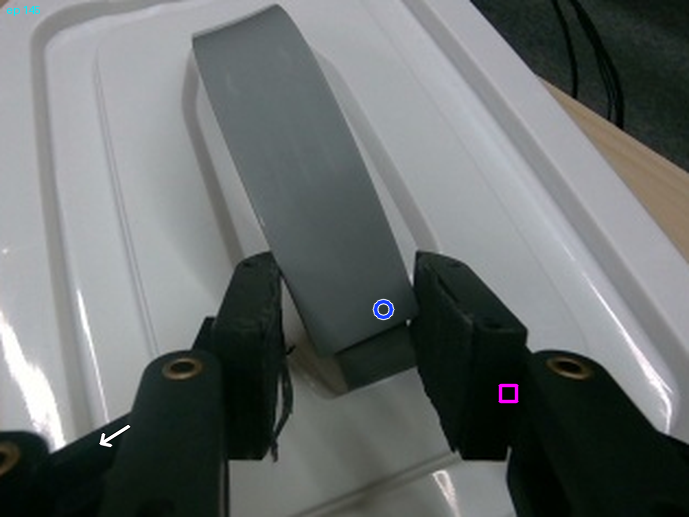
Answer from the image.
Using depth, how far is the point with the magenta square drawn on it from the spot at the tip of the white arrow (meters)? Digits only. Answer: 0.061
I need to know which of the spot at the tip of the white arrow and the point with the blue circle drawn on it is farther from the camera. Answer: point with the blue circle drawn on it
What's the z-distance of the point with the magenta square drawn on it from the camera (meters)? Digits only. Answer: 0.078
